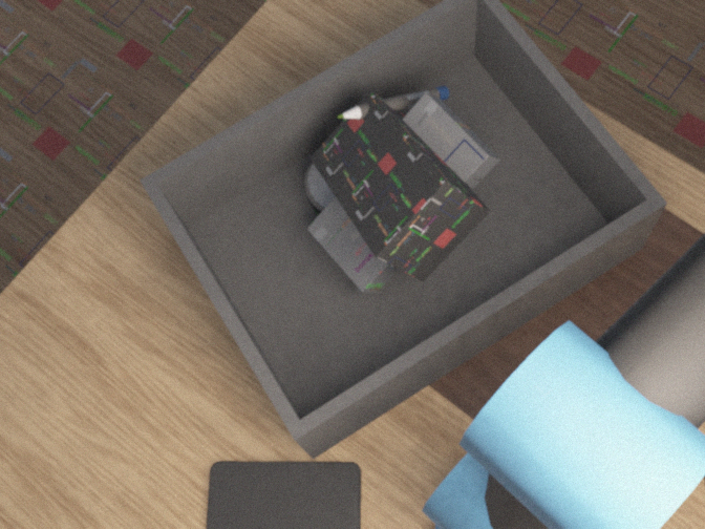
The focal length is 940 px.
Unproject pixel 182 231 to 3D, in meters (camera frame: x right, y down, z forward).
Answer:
(-0.162, -0.031, 0.894)

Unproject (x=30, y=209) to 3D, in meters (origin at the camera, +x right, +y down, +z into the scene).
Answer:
(-0.598, -0.102, 1.748)

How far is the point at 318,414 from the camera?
0.823 meters

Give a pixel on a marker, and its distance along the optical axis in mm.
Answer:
(397, 102), 917 mm

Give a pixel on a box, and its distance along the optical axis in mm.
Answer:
(398, 190), 838 mm

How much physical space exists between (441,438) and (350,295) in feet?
0.570

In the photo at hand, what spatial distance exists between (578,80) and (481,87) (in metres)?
0.750

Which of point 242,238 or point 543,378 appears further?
point 242,238

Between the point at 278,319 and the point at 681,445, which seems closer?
the point at 681,445

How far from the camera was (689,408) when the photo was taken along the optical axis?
1.873 feet

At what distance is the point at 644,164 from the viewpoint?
1001mm

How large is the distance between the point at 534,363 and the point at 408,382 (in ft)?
1.081

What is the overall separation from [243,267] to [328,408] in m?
0.237

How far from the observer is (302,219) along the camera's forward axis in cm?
101.4

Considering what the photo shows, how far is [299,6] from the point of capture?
1109mm

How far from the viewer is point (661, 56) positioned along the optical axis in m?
1.731

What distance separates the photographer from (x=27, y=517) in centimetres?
93.7

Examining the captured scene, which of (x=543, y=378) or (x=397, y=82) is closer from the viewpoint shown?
(x=543, y=378)

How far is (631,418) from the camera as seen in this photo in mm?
547
